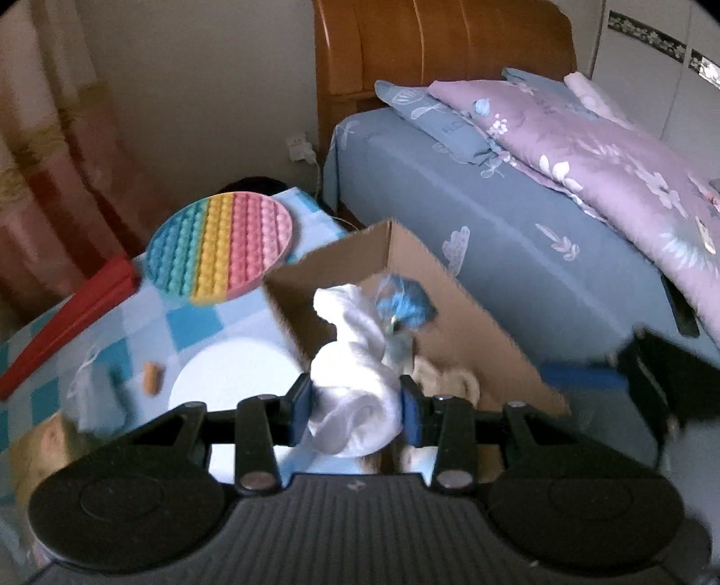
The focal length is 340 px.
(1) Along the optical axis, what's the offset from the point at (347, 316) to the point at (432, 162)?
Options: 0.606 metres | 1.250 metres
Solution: 0.606 metres
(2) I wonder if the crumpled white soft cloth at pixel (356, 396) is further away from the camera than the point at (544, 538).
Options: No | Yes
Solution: Yes
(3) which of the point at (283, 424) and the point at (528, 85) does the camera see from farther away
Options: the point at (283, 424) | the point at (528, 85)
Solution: the point at (528, 85)
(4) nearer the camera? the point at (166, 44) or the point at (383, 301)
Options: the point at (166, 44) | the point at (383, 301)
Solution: the point at (383, 301)
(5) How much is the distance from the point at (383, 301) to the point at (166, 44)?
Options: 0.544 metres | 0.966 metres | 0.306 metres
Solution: 0.966 metres
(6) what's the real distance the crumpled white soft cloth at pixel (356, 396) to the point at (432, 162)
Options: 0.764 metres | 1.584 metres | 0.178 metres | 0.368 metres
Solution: 0.764 metres
